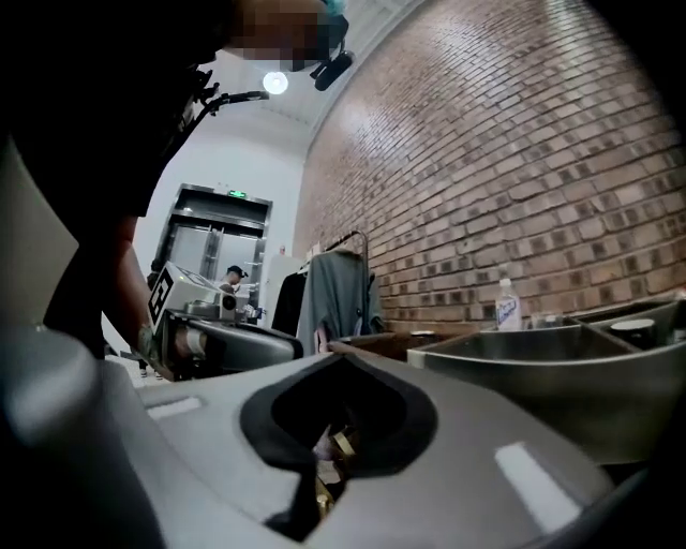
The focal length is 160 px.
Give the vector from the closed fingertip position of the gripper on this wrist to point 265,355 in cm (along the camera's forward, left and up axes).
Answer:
(0.7, 5.6, -1.2)

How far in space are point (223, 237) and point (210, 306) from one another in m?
3.540

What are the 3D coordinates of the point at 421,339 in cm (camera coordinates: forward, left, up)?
(58.8, -30.7, -26.1)

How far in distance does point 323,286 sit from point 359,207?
0.824 meters

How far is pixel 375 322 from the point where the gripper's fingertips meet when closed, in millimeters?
711

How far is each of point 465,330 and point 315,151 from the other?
377.7 centimetres

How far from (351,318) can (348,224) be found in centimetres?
86.7

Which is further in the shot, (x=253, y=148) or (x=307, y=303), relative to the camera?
(x=253, y=148)

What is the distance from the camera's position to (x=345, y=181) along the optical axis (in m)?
1.459

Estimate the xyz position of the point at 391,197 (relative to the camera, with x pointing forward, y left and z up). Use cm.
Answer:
(89.3, -27.9, 45.4)

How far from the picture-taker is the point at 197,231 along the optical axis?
250.3 cm

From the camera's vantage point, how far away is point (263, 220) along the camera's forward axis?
309.3cm

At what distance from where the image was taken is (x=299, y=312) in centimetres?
94.9

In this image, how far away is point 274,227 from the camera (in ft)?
10.148

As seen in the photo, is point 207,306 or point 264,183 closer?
point 207,306

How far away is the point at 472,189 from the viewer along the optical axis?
1.631ft

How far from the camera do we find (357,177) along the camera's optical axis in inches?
50.36

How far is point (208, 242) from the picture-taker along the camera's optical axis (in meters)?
2.600

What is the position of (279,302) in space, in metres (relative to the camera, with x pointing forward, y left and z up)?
(0.954, 0.406, -0.179)

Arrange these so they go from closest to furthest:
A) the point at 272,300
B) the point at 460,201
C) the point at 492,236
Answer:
1. the point at 492,236
2. the point at 460,201
3. the point at 272,300

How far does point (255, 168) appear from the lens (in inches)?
118.85

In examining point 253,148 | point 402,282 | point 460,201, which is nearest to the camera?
point 460,201

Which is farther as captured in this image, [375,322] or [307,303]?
[375,322]

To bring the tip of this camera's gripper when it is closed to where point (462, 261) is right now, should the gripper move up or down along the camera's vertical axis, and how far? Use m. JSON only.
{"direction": "up", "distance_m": 0.101}

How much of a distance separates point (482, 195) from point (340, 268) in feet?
2.105

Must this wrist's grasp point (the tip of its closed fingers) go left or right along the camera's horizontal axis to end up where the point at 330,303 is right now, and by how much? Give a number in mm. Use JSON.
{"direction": "left", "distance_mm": 49}

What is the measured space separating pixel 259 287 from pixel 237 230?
4.315 ft
